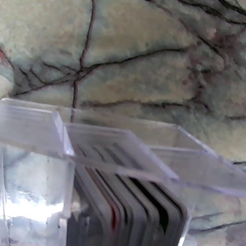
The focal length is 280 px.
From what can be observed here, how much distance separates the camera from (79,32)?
0.12 metres

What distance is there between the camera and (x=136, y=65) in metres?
0.13

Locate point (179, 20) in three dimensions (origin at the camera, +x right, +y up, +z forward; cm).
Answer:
(2.6, 4.8, 12.1)

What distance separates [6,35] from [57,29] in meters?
0.03

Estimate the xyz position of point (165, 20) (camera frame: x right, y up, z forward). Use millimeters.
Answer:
(19, 47, 121)

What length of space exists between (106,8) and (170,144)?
73 mm

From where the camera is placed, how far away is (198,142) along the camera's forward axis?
136 mm

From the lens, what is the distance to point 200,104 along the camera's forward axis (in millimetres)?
131

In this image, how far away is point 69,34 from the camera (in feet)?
0.41

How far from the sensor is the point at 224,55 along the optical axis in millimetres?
124

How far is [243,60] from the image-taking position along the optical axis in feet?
0.41

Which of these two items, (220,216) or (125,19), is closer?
(125,19)

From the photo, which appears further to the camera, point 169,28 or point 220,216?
point 220,216

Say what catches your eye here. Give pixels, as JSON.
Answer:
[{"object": "clear plastic box", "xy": [28, 167]}]

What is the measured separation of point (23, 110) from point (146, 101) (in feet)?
0.20

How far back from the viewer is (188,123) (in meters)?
0.13

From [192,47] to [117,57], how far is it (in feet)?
0.12
